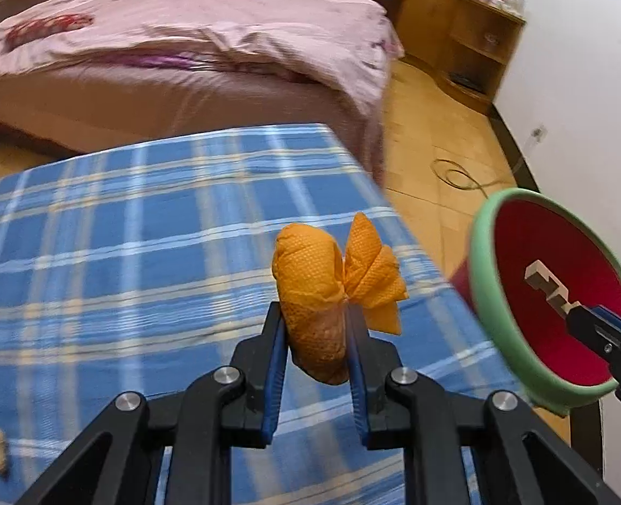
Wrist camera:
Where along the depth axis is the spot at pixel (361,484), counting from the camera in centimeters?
15.2cm
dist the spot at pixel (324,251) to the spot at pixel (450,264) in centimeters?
104.9cm
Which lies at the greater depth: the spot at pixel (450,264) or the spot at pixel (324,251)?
the spot at pixel (450,264)
